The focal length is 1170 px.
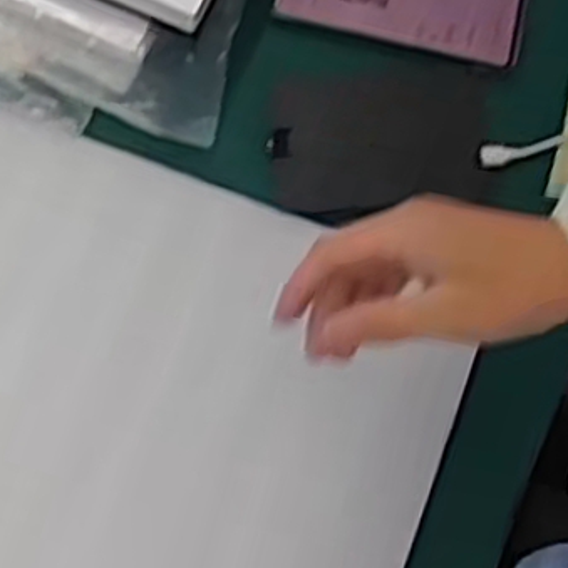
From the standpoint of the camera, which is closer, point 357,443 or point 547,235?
point 547,235

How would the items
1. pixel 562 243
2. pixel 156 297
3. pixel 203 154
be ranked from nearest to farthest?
pixel 562 243, pixel 203 154, pixel 156 297

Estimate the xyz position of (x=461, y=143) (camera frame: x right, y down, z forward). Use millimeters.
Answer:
(100, -80, 673)

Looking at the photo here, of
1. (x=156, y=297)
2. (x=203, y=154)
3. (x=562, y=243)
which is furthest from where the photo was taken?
(x=156, y=297)

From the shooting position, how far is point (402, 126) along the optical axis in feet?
2.192

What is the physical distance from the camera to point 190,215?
0.737 m

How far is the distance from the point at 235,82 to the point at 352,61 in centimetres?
7.0

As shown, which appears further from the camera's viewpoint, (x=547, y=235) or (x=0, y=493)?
(x=0, y=493)

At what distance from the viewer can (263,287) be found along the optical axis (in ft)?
2.525

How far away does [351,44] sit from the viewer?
0.681 m

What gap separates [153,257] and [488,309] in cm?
31.6

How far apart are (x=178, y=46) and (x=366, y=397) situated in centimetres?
28.5

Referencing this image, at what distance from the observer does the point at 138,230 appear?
0.743m

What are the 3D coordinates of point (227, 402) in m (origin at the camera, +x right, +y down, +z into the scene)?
(-0.040, 0.082, 0.808)

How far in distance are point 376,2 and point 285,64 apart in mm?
65

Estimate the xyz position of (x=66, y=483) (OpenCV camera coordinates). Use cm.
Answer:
(-15.4, 14.1, 82.0)

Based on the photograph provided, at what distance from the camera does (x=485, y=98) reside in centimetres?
68.1

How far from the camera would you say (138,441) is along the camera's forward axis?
81.7 cm

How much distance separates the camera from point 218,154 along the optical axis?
0.645 metres

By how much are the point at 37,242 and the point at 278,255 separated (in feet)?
0.511

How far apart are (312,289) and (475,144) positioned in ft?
0.654

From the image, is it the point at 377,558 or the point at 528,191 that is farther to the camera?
the point at 377,558

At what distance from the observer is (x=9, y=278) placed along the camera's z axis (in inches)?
29.59
